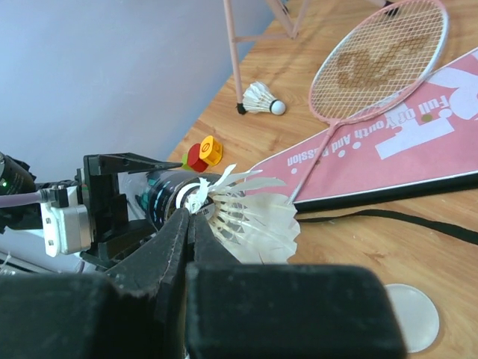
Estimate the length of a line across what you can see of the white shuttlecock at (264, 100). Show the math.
Actual span ≈ 5.0 cm
Edges: (253, 112), (271, 94)
Span in the image = √((271 - 253)² + (112 - 94)²) = 25 px
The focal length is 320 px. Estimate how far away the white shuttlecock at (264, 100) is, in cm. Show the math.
Depth = focal length · actual span / span in the image = 320 · 5.0 / 25 = 64.0 cm
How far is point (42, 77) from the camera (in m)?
0.708
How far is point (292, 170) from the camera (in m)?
0.509
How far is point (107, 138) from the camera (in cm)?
81.3
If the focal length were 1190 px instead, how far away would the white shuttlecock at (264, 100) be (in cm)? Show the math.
Depth = focal length · actual span / span in the image = 1190 · 5.0 / 25 = 238.0 cm
